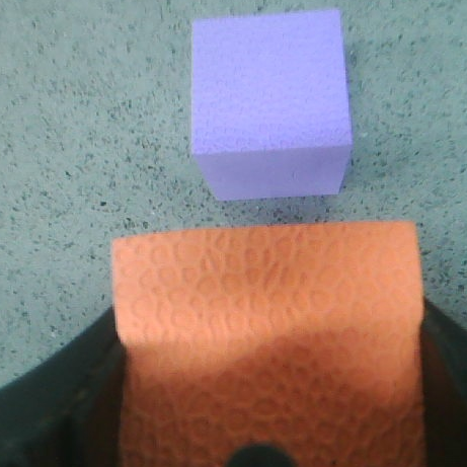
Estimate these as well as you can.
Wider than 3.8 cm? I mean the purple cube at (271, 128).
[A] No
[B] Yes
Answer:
B
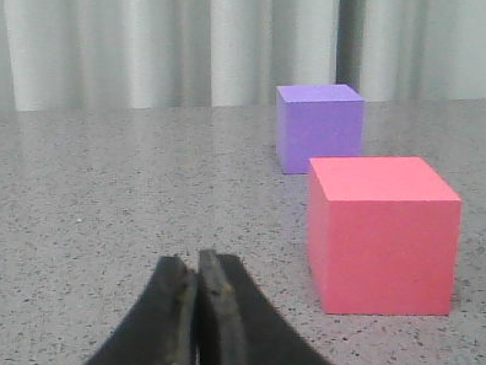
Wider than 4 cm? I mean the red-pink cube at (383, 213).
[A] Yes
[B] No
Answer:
A
